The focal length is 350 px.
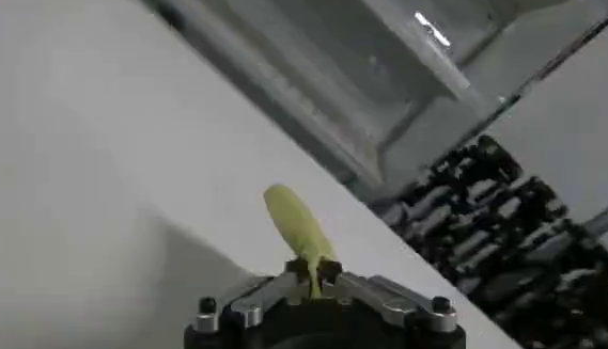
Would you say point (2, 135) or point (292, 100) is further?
point (292, 100)

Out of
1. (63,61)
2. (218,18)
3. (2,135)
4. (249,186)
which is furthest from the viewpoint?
(218,18)

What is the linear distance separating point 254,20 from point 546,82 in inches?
48.56

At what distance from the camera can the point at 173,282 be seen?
24.8cm

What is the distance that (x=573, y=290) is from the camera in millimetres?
1476

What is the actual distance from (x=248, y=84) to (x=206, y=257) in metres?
1.178

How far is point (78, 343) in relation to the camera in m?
0.179

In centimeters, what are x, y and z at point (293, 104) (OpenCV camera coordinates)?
(-3.3, -21.0, 105.5)

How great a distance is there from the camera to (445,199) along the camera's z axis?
1.240 meters

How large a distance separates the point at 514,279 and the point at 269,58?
1317 mm

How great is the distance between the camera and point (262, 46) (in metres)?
1.242

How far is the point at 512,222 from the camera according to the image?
52.04 inches

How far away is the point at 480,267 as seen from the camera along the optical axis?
1.478m

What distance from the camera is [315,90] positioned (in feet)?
4.503

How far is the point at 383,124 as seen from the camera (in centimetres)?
144.1

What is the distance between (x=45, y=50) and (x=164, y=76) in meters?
0.145

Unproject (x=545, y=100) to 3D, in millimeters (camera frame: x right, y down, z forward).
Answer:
(1034, -316, 1543)

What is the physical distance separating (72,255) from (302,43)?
1278 millimetres

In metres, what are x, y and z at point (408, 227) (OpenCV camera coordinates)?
(0.372, 0.191, 1.268)

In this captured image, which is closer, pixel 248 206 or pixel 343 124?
pixel 248 206

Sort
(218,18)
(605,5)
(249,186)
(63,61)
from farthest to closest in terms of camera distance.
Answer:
1. (218,18)
2. (605,5)
3. (249,186)
4. (63,61)

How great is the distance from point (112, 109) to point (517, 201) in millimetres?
1423

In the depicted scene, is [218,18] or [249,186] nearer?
[249,186]
